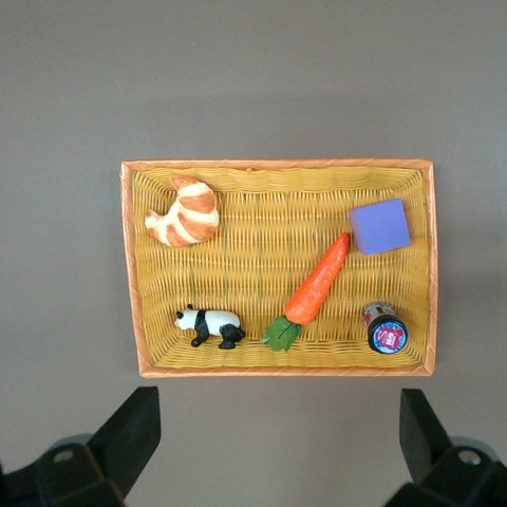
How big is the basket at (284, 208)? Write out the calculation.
True size ~ 39.9 cm
Opposite edges: (128, 269), (436, 266)
Size in the image = sqrt((436 - 128)**2 + (269 - 266)**2) = 308 px
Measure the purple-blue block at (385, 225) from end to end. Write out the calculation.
True size ~ 6.8 cm
Opposite edges: (353, 233), (405, 221)
Size in the image = sqrt((405 - 353)**2 + (233 - 221)**2) = 53 px
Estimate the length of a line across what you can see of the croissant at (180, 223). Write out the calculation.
True size ~ 9.6 cm
Opposite edges: (166, 245), (206, 184)
Size in the image = sqrt((206 - 166)**2 + (245 - 184)**2) = 73 px
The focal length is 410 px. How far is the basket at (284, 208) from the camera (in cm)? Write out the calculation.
Distance = focal length * true size / size in the image = 410 * 39.9 / 308 = 53.1 cm
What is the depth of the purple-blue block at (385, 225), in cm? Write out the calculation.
Distance = focal length * true size / size in the image = 410 * 6.8 / 53 = 52.6 cm
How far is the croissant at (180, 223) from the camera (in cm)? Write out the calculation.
Distance = focal length * true size / size in the image = 410 * 9.6 / 73 = 53.9 cm
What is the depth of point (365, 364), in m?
0.551
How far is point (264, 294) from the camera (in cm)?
59.2
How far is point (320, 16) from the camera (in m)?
0.550
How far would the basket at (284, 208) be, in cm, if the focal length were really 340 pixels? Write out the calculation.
Distance = focal length * true size / size in the image = 340 * 39.9 / 308 = 44.0 cm
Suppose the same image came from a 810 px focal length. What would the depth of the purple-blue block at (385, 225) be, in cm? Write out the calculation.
Distance = focal length * true size / size in the image = 810 * 6.8 / 53 = 103.9 cm
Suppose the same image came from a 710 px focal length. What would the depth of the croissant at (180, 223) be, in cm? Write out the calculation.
Distance = focal length * true size / size in the image = 710 * 9.6 / 73 = 93.4 cm
